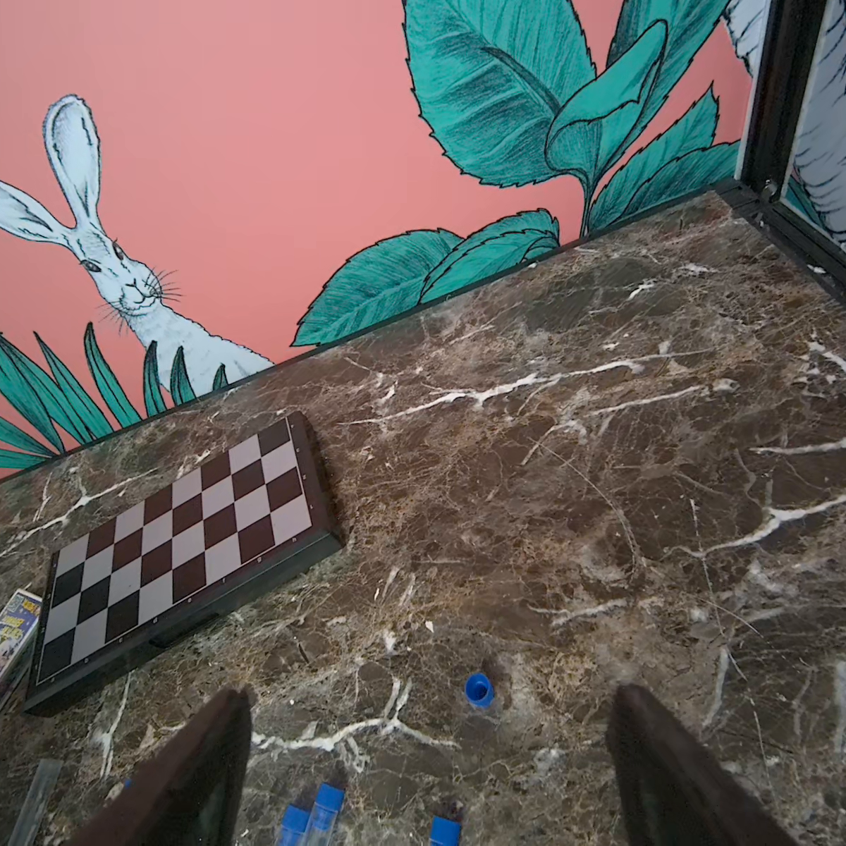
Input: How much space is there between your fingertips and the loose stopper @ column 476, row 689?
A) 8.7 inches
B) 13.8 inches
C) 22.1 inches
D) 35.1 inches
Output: A
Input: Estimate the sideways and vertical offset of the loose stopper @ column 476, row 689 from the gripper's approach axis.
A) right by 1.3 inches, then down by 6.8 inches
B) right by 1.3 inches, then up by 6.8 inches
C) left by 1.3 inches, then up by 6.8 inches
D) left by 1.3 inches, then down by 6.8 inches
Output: A
